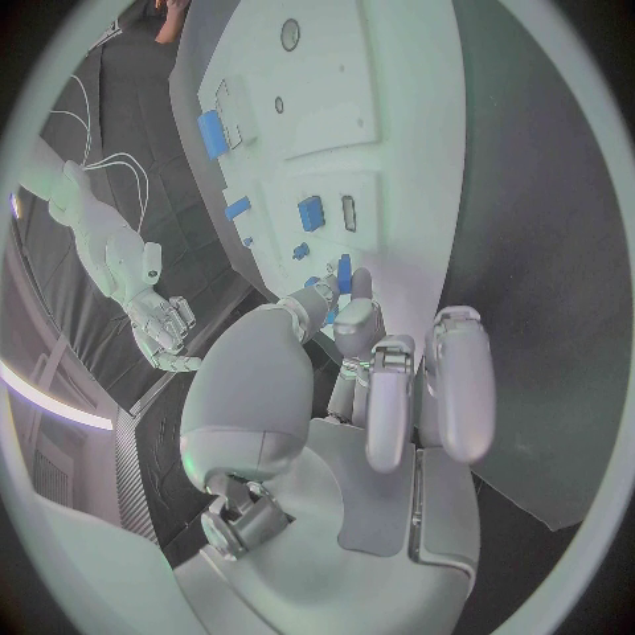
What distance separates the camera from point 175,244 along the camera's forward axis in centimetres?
80.7

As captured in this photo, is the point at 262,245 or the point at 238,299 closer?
the point at 262,245

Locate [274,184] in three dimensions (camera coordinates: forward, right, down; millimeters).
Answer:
(185, -54, -129)

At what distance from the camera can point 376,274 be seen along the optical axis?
155 millimetres

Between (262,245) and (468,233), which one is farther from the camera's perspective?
(262,245)

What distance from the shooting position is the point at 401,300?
0.490ft

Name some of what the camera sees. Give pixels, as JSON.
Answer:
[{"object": "board", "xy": [412, 119]}]

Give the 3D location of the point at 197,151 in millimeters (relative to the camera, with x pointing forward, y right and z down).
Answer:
(323, -321, -355)

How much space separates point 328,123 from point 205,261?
122.9 centimetres

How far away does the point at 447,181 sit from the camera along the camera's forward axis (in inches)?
2.87

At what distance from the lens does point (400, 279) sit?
0.453 ft

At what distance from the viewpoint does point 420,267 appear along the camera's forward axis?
0.12m

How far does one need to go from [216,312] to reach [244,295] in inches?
9.89

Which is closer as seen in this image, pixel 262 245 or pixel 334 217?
pixel 334 217

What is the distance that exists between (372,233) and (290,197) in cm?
10.4

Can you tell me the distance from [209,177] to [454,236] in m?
0.52

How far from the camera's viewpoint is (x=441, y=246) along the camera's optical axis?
3.79 inches

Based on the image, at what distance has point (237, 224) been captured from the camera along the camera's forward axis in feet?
1.03
